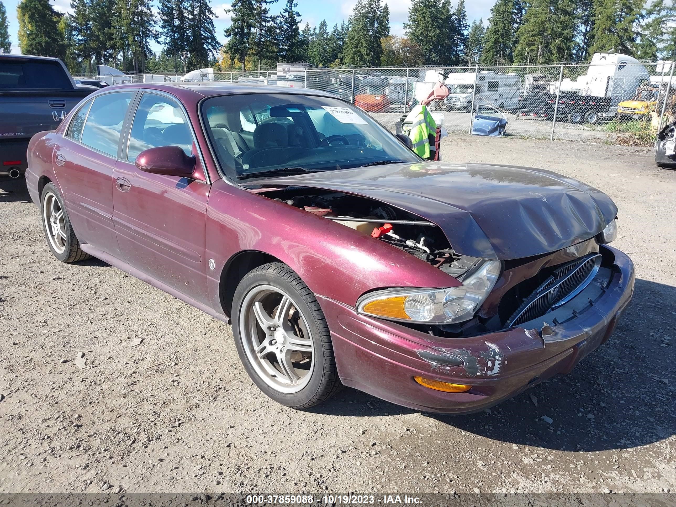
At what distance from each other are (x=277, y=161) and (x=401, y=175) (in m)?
0.84

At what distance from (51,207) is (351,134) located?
302 cm

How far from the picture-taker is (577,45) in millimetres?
70812

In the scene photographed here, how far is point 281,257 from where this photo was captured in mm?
2551

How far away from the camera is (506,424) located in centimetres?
265

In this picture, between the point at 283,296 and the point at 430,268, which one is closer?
the point at 430,268

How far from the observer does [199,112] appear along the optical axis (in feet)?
10.7

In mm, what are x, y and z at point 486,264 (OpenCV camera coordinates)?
(663, 48, 2258)

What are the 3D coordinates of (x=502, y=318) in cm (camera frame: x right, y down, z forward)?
(79, 31, 244)

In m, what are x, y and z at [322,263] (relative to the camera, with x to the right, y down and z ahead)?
(-0.07, 0.05, 2.36)

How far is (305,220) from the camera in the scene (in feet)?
8.29

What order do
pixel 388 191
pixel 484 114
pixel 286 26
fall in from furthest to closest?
pixel 286 26
pixel 484 114
pixel 388 191

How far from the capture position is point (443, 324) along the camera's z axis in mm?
2182

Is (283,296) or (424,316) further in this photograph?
(283,296)

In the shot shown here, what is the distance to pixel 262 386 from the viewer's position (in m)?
2.84

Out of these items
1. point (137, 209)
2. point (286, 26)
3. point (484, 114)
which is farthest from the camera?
point (286, 26)

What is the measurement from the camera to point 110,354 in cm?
327

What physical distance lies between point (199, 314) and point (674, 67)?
16.4 meters

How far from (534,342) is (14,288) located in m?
4.13

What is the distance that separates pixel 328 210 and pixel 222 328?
1.38 meters

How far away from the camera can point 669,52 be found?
170 feet

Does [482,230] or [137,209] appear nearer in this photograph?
[482,230]

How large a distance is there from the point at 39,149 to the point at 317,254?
3764 mm
